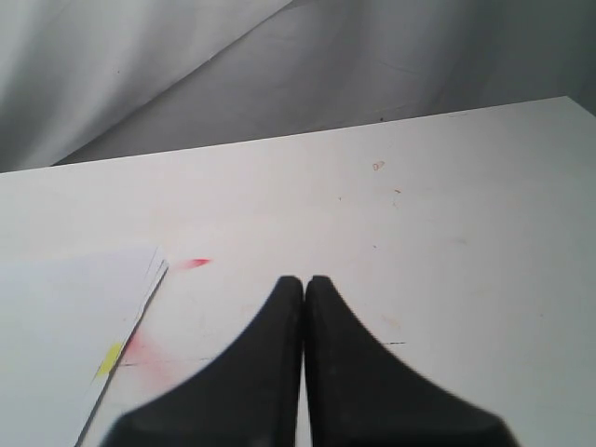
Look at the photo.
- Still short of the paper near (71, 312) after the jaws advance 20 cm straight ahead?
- Yes
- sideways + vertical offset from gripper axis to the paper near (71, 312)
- 20.3 cm to the left / 16.4 cm down
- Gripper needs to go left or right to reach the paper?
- Left
